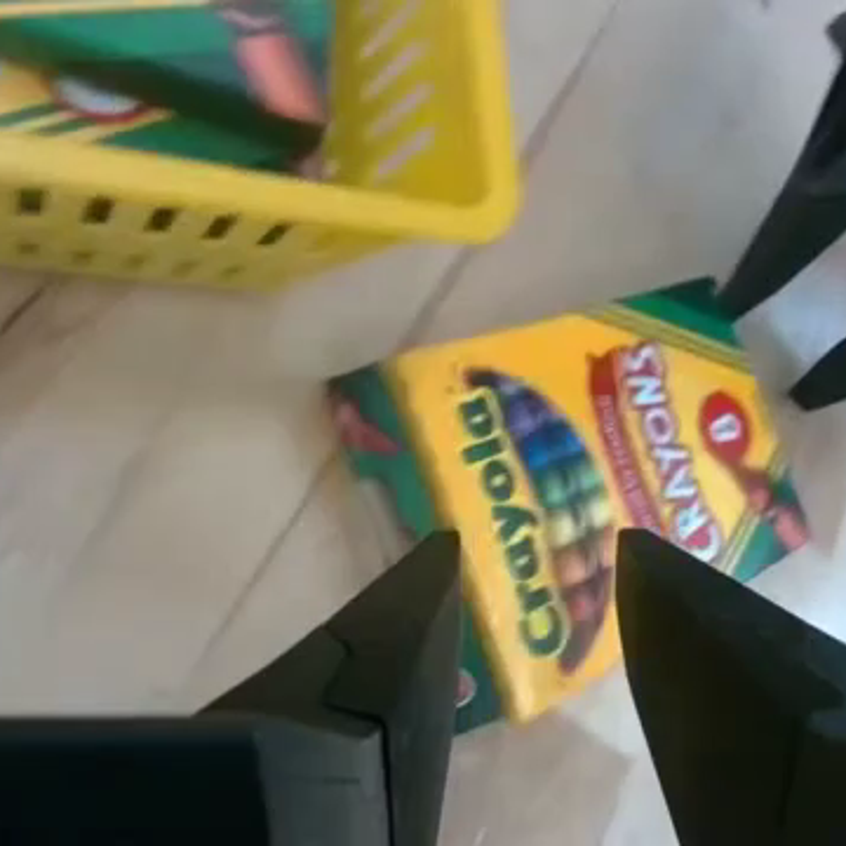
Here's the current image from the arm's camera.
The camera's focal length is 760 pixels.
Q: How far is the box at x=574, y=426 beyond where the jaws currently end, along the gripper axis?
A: Roughly 0.049 metres.
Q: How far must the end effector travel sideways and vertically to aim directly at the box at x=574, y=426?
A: 0.009 metres to the right, then 0.003 metres up.
